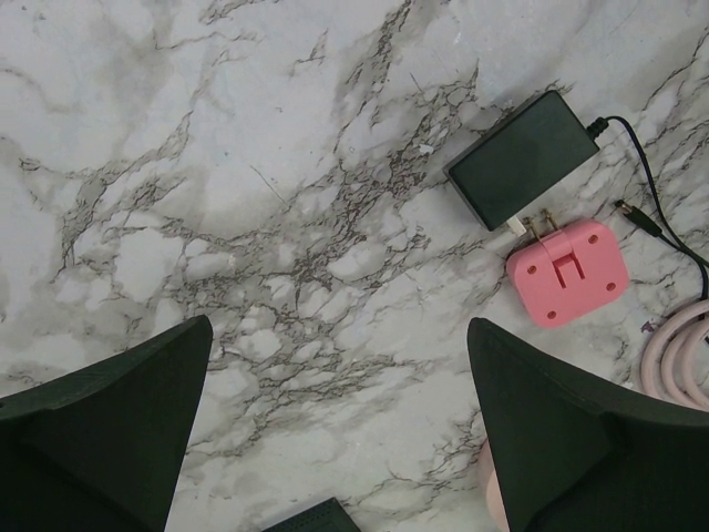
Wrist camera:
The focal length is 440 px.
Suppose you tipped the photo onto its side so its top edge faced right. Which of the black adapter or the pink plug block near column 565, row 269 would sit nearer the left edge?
the pink plug block

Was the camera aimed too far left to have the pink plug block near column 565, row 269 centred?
yes

